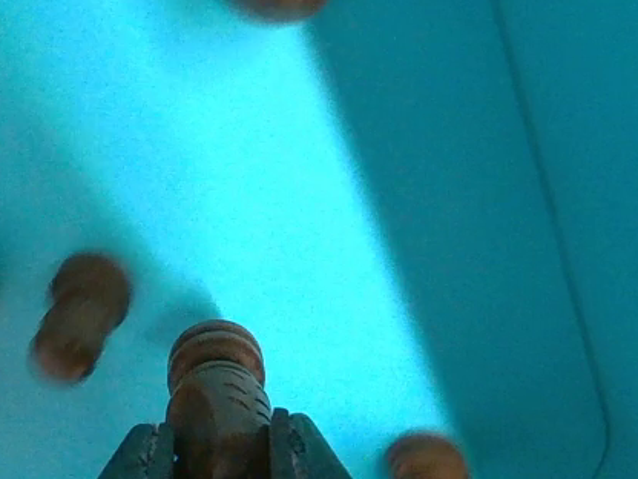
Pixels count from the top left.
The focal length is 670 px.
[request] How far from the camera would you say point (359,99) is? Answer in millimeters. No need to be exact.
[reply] 114
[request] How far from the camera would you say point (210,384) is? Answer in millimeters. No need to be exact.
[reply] 98
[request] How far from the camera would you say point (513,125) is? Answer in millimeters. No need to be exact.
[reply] 119
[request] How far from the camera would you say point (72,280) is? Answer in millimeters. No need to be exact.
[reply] 115
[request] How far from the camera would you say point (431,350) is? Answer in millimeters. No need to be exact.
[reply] 134
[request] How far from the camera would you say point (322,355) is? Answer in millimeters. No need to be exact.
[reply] 133
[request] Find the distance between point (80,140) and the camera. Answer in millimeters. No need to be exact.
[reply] 112
